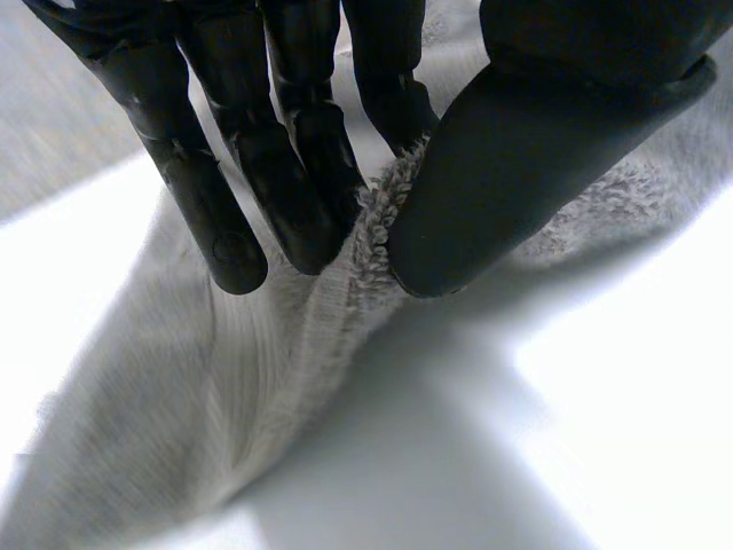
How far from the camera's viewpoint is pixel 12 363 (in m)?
0.349

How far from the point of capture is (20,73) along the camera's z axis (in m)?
0.490

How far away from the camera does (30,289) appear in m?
0.403

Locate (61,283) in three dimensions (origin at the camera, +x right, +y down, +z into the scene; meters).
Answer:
(-0.277, 0.004, 0.403)

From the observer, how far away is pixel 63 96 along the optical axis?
51.6cm

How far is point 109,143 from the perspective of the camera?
55.6 centimetres

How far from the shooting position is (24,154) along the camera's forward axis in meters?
0.520

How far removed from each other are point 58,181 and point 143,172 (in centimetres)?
12.7

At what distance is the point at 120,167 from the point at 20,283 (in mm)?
202

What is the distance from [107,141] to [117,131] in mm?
18

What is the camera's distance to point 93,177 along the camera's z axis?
1.833 feet

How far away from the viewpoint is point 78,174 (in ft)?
1.814

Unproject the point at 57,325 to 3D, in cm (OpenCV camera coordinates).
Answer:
(-25.5, 3.9, 36.7)

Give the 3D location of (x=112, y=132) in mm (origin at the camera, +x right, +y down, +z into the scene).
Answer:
(-316, -182, 553)

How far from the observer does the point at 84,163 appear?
551mm
